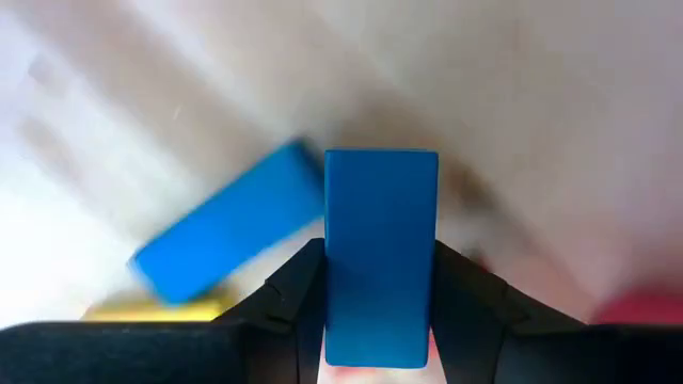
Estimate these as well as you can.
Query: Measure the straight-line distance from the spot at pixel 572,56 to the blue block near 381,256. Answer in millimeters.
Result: Approx. 92 mm.
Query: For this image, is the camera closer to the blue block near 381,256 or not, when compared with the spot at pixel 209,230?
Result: Yes.
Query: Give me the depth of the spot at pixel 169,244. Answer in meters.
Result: Approx. 0.137 m.
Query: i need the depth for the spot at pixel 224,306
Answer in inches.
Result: Approx. 6.1 in.
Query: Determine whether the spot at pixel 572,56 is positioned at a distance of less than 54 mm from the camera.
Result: No.
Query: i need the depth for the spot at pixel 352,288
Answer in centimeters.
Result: Approx. 8.9 cm.
